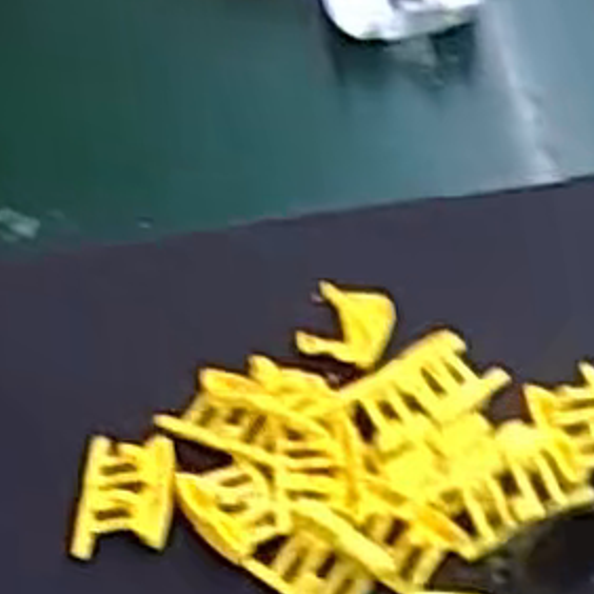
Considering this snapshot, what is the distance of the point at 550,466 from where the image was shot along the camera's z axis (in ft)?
1.483

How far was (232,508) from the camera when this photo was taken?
17.99 inches

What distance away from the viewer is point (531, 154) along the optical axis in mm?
568

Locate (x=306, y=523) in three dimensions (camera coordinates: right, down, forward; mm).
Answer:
(3, 66, 447)

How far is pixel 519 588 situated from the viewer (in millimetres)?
410

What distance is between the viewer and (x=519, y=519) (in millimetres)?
445

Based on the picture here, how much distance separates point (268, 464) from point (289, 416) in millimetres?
16

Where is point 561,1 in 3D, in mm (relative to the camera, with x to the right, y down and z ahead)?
(120, -134, 698)

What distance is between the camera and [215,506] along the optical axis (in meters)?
0.458

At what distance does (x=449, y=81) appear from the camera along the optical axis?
0.621 meters

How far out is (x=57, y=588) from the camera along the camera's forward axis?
0.452 m

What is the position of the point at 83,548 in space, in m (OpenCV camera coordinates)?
(-0.063, 0.075, 0.457)

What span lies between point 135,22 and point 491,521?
32.3cm

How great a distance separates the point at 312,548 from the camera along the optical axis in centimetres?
44.2
